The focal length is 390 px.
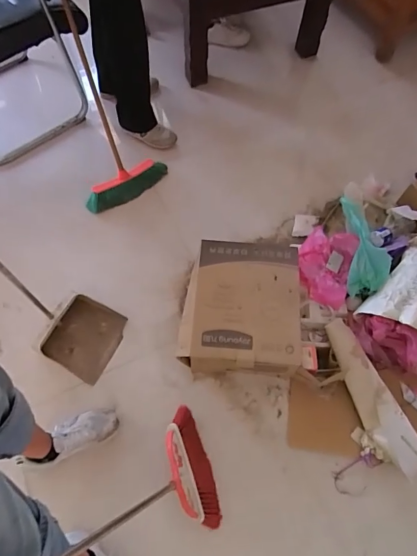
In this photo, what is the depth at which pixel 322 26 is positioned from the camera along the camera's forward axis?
1897 mm

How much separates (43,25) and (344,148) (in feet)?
4.92

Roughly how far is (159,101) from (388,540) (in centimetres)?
197.1

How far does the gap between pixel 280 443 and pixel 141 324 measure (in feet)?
2.02

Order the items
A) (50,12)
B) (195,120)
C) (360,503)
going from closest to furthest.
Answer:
(360,503), (50,12), (195,120)

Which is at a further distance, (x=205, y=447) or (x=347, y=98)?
(x=347, y=98)

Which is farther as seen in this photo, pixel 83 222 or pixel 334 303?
pixel 83 222

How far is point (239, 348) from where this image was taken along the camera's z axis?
1182mm

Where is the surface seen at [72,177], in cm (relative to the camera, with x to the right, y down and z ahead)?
(-56.9, -42.0, 161.9)

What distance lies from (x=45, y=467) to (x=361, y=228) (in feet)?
4.09

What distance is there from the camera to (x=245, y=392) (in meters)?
1.32

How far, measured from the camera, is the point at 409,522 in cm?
117.5

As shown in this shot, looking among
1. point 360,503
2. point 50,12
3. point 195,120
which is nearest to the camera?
point 360,503

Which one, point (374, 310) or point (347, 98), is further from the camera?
point (347, 98)

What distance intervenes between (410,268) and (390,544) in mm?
840

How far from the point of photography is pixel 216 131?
1.91 meters

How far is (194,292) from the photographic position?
129.3 cm

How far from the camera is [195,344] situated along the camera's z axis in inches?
47.45

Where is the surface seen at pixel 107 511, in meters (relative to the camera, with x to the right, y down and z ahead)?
(-0.289, 0.669, 1.108)

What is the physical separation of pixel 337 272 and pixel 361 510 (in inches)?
30.35

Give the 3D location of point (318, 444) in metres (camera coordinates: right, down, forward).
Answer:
(0.364, 0.554, 1.285)

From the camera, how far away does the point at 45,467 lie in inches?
44.80

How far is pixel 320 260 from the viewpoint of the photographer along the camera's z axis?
142.1cm
